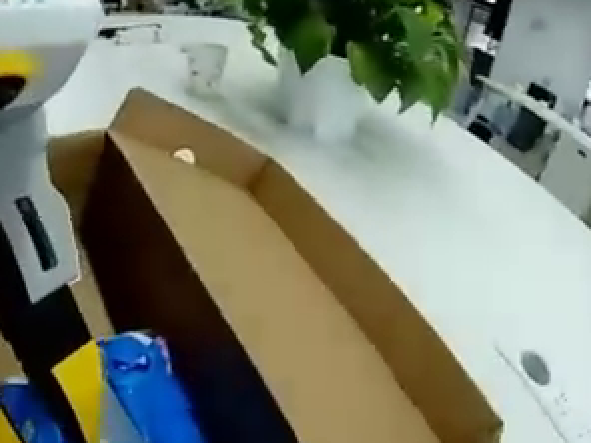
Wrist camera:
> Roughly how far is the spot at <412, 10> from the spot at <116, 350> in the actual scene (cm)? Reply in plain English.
The segment joining the spot at <412, 10> and the spot at <116, 350> has a length of 50.6 cm.
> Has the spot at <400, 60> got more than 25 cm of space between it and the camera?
Yes.
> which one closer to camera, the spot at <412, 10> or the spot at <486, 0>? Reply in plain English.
In this photo, of the spot at <412, 10> and the spot at <486, 0>, the one closer to the camera is the spot at <412, 10>.
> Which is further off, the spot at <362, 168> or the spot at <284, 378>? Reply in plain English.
From the camera's viewpoint, the farther of the spot at <362, 168> and the spot at <284, 378> is the spot at <362, 168>.
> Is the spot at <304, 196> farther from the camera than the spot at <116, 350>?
Yes.
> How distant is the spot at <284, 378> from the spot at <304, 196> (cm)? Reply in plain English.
A straight line from the spot at <304, 196> to the spot at <284, 378> would be 21.0 cm long.
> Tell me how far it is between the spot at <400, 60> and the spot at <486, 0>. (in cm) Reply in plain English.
The distance of the spot at <400, 60> from the spot at <486, 0> is about 589.7 cm.
